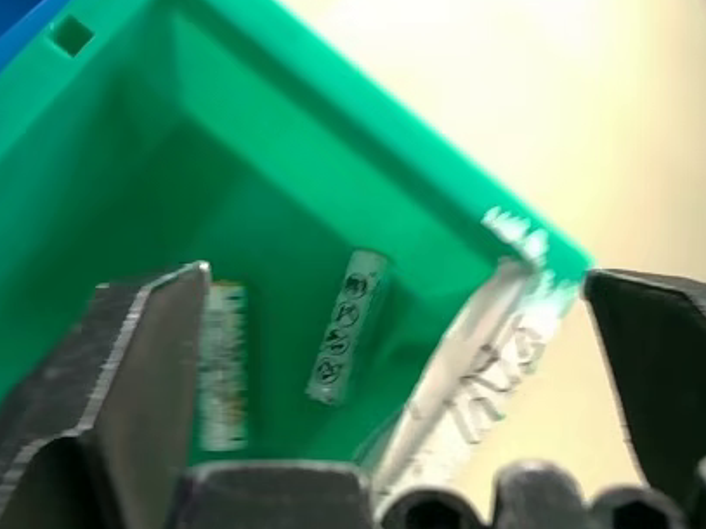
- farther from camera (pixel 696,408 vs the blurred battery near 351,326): the blurred battery near 351,326
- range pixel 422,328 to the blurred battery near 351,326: 0.021 m
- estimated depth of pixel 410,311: 0.207 m
